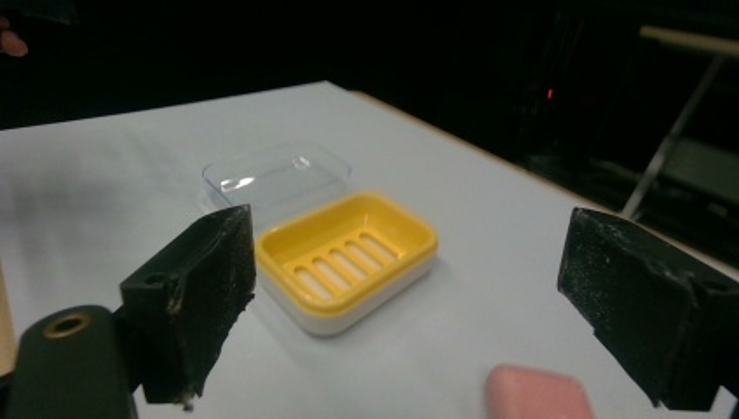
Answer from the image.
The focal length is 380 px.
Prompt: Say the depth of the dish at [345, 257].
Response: 0.312m

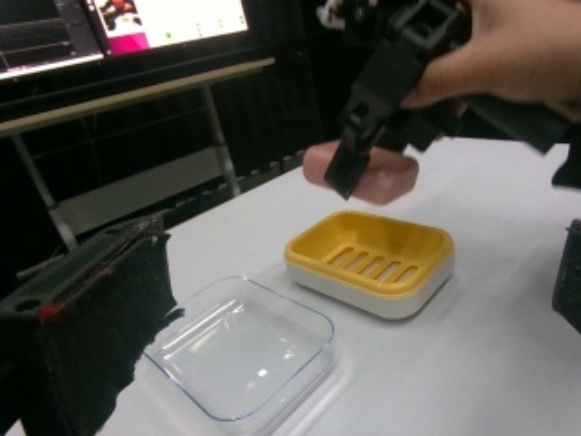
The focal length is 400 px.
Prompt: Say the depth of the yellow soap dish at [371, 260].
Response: 0.350m

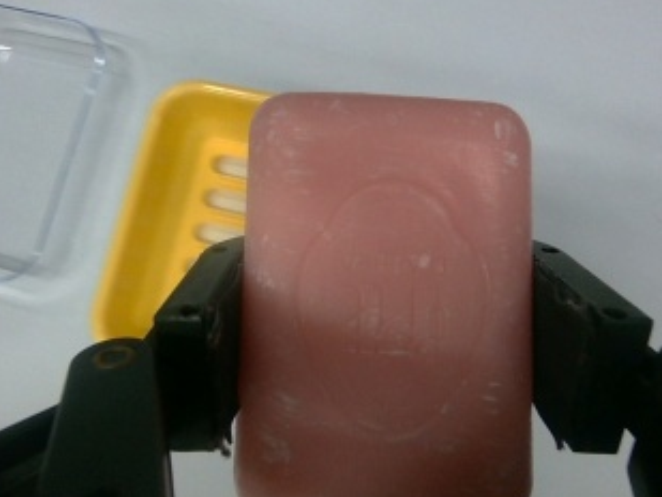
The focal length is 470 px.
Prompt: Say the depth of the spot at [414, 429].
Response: 0.071m

